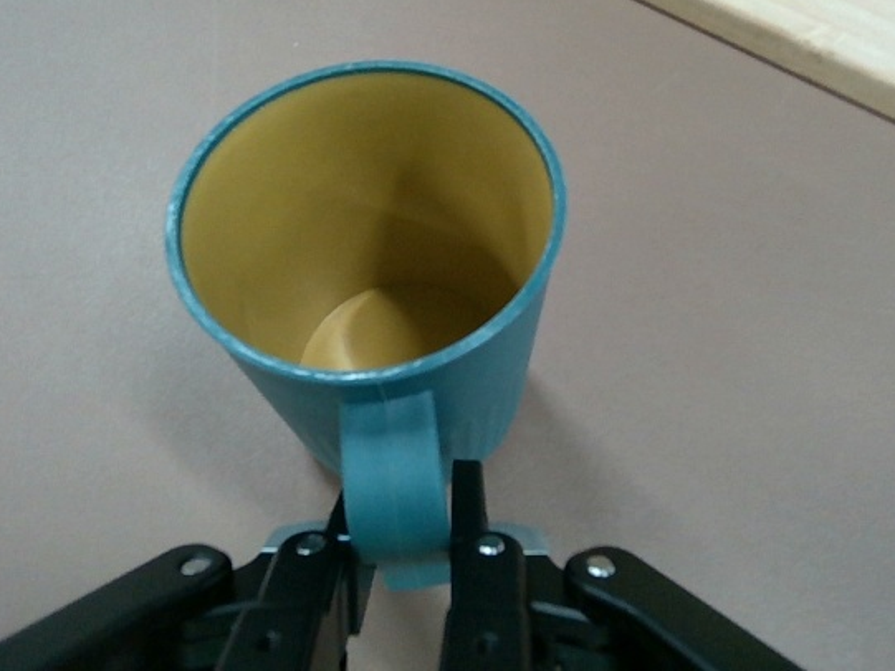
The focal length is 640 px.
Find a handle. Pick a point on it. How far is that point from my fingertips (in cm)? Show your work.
Where the fingertips would meet: at (414, 523), depth: about 16.4 cm
Handle: at (389, 438), depth: about 11.6 cm
Ahead = object depth - fingertip depth = 11.6 - 16.4 = -4.8 cm
Right of the fingertips: about -0.2 cm
Down from the fingertips: about -3.4 cm
Total distance = sqrt(ahead^2 + right^2 + down^2) = sqrt((-4.8)^2 + (-0.2)^2 + (-3.4)^2) = 5.9 cm
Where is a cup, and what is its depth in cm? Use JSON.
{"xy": [368, 217], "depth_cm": 19.0}
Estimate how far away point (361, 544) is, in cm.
11.6
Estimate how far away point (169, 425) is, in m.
0.213
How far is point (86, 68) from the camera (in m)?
0.308
